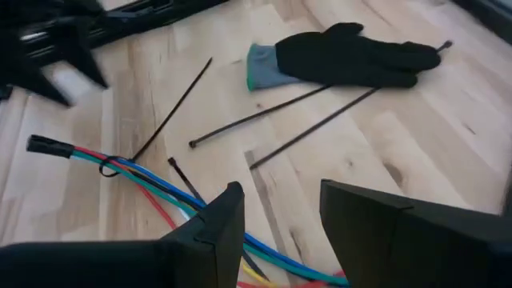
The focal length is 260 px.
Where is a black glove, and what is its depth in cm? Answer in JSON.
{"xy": [333, 57], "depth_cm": 33.1}
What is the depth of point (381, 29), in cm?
37.2
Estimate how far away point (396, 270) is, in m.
0.06
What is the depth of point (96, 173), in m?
0.32
